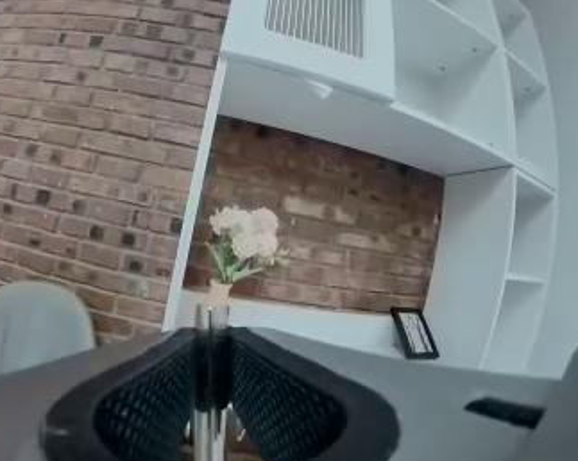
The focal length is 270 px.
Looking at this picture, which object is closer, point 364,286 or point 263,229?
point 263,229

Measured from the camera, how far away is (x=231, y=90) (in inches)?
18.11

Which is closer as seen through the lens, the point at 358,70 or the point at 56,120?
the point at 358,70

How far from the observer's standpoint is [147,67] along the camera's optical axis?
1.880ft

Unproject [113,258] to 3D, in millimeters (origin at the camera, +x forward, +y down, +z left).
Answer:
(587, 82, 434)

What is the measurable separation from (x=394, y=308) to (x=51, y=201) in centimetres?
98.4

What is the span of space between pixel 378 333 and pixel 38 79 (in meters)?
1.199

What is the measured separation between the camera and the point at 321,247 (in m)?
0.773

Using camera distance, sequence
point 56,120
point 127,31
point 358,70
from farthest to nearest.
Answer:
point 127,31 > point 56,120 > point 358,70

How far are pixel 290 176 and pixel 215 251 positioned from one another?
327mm

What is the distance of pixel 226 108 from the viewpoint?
548 mm

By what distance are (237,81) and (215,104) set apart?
0.104 metres

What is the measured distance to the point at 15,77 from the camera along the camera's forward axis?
433mm

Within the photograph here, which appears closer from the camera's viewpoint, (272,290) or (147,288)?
(147,288)

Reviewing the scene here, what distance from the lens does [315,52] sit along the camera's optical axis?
1.267 ft

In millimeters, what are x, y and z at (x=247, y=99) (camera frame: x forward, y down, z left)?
(493, -259, 71)

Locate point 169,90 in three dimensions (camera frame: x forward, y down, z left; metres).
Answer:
(0.599, -0.372, 0.299)

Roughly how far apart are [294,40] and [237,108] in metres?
0.214

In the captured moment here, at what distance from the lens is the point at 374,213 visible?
2.704 ft

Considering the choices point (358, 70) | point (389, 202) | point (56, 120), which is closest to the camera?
point (358, 70)

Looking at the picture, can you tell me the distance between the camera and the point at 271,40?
1.184 ft

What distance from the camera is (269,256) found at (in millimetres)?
478

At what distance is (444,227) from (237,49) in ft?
2.421
